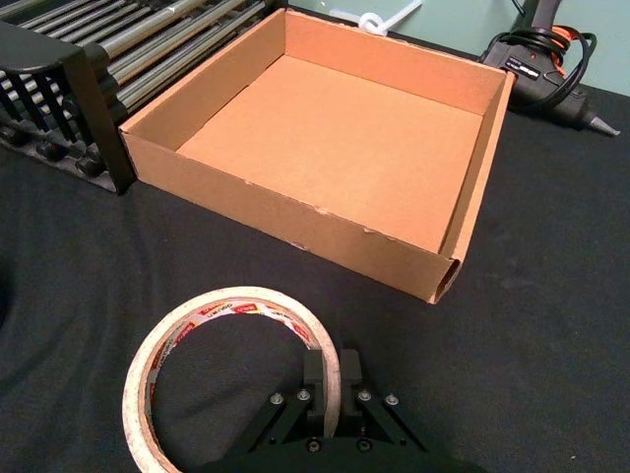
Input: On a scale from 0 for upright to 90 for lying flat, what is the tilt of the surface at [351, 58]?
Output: 3°.
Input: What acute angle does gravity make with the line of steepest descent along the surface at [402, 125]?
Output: 90°.
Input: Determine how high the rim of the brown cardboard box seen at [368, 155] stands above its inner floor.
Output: 4 cm.
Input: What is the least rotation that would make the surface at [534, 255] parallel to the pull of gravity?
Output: 90°.
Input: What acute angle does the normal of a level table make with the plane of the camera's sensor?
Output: 51°.
